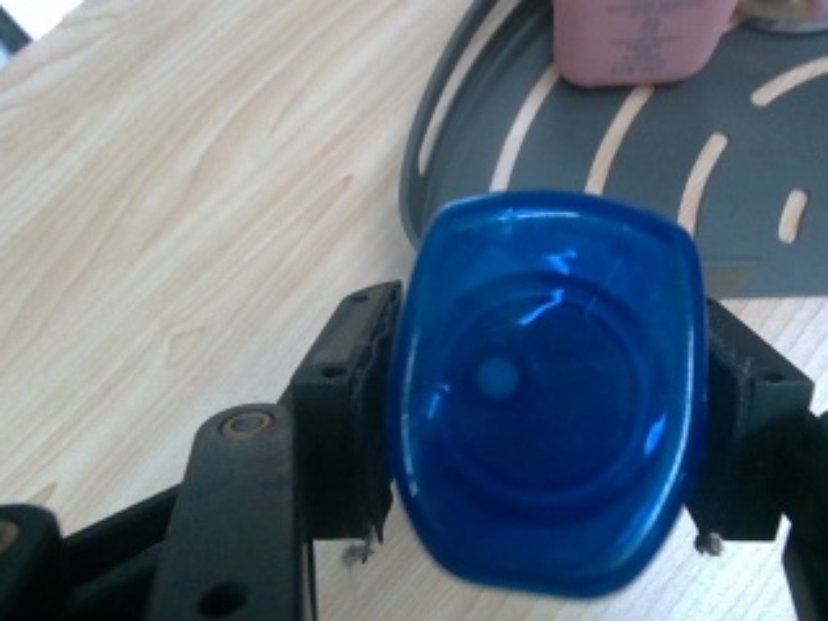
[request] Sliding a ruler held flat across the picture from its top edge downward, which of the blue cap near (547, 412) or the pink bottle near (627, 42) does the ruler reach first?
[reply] The pink bottle
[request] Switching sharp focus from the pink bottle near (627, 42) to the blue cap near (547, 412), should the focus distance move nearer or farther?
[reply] Nearer
